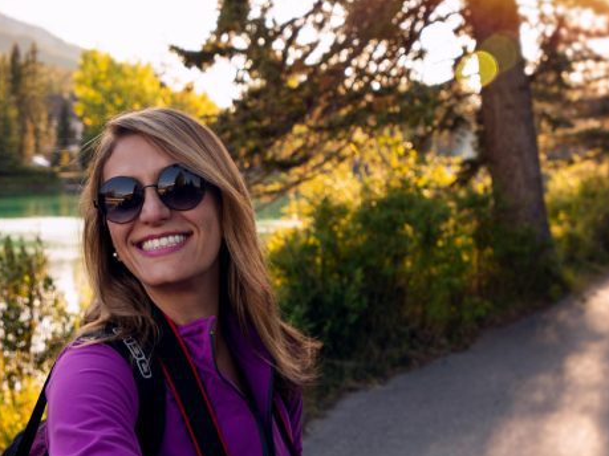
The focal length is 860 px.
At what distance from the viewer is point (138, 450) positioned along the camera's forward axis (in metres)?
1.39

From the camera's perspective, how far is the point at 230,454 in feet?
4.86

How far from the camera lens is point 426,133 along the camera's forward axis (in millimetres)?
10019

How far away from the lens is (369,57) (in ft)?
29.4

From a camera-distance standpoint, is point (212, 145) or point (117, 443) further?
point (212, 145)

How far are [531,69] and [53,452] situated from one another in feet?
34.5

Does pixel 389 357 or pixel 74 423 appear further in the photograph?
pixel 389 357

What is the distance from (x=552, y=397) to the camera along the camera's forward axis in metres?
1.63

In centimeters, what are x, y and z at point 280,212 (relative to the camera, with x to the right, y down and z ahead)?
(-28, -17, 977)

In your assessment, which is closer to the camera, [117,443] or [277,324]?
[117,443]

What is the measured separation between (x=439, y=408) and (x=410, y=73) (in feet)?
12.4

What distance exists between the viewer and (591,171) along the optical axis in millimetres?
17421

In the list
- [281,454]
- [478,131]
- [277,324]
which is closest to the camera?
[281,454]

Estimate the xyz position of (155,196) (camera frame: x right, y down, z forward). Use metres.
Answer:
(-0.29, -0.06, 1.66)

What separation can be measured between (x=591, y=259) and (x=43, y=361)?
12.9ft

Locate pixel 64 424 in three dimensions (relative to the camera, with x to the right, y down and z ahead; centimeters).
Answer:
(-40, 33, 137)

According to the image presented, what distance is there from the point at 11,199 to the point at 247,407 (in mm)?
15979

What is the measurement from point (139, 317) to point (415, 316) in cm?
683

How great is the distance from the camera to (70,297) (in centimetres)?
888

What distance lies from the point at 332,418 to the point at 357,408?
0.31 metres

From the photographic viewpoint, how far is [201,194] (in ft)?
5.65

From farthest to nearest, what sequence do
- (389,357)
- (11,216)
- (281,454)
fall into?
(11,216)
(389,357)
(281,454)

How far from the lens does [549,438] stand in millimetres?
4349
